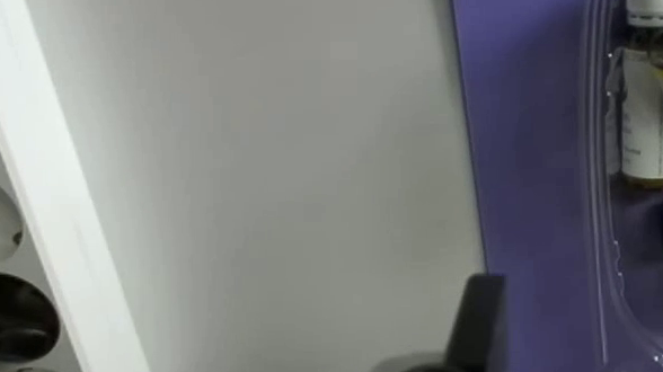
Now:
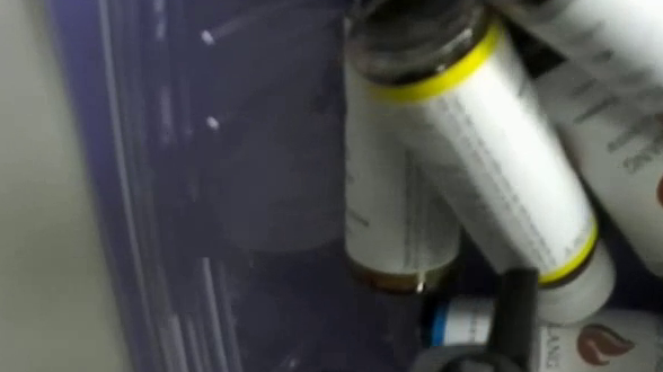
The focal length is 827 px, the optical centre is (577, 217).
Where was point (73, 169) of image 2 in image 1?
[462, 160]
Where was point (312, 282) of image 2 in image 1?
[590, 207]
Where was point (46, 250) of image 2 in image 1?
[441, 211]
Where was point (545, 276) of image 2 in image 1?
out of view
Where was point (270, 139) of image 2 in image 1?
[570, 126]
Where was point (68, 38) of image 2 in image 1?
[468, 86]
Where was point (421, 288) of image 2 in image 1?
out of view
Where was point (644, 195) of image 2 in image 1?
out of view
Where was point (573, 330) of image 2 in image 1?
out of view
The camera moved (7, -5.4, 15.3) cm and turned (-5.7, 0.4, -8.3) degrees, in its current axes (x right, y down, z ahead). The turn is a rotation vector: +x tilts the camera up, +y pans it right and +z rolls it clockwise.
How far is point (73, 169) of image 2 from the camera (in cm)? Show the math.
Same point in image 1: (462, 160)
Lens distortion: small
Without the rotation = (462, 160) rotated by (5.7, -0.4, 8.3) degrees = (470, 60)
Shift in x = 470 - 73 = 397 px
Pixels from centre = 470 - 577 = -107 px
Depth = (focal length × move right - pixels from centre × move ahead) / shift = (827 × 7 - (-107) × 15.3) / 397 = (5789 - (-1637.1)) / 397 = 7426.1 / 397 = 18.7 cm
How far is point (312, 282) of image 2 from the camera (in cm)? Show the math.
Same point in image 1: (590, 207)
Lens distortion: small
Without the rotation = (590, 207) rotated by (5.7, -0.4, 8.3) degrees = (592, 126)
Shift in x = 592 - 312 = 280 px
Pixels from centre = 592 - 577 = 15 px
Depth = (focal length × move right - pixels from centre × move ahead) / shift = (827 × 7 - 15 × 15.3) / 280 = (5789 - 229.5) / 280 = 5559.5 / 280 = 19.9 cm
